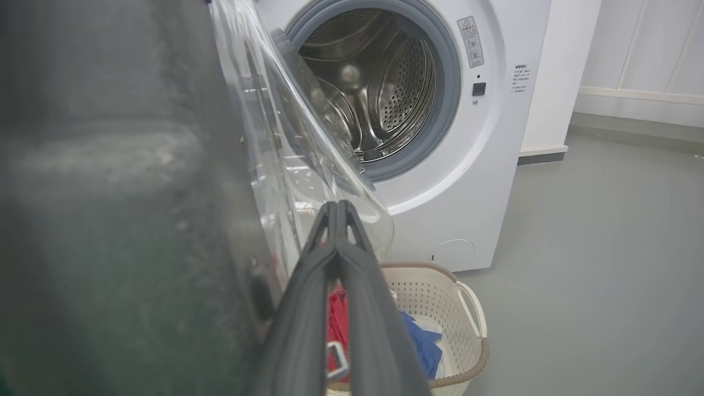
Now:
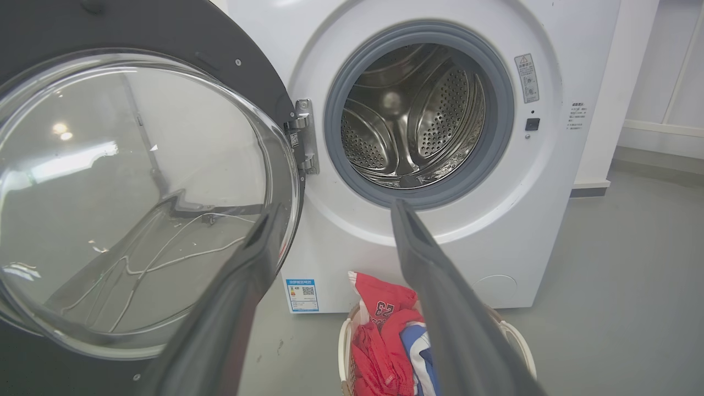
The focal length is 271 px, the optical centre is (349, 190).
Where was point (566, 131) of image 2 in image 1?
[511, 95]
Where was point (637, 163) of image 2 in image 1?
[594, 128]
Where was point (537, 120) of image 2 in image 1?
[483, 84]
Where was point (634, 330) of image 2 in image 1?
[585, 283]
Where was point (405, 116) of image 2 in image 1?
[364, 90]
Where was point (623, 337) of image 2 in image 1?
[574, 290]
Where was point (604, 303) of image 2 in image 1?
[558, 259]
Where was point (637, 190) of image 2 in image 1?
[593, 154]
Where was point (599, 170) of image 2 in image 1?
[556, 135]
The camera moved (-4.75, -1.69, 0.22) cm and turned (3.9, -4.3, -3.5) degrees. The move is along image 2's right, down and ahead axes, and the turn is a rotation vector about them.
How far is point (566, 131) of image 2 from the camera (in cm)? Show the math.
Same point in image 1: (511, 95)
Lens distortion: too large to triangulate
Depth ≈ 46.1 cm
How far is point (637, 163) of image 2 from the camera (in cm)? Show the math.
Same point in image 1: (594, 128)
Lens distortion: too large to triangulate
Depth ≈ 130.4 cm
